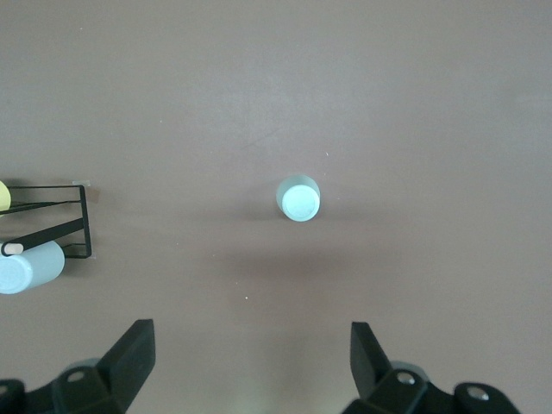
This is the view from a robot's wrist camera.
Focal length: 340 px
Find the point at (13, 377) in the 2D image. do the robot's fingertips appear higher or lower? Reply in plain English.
The robot's fingertips are higher in the 2D image.

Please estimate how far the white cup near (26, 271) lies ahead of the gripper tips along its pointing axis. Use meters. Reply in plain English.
The white cup near (26, 271) lies ahead of the gripper tips, along the gripper axis, by 0.286 meters.

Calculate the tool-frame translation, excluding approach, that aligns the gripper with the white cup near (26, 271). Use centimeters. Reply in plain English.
The sideways and vertical offset from the gripper's axis to the white cup near (26, 271) is 33.1 centimeters left and 5.9 centimeters down.

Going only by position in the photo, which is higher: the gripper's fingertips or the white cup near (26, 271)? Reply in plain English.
In the photo, the white cup near (26, 271) appears higher than the gripper's fingertips.

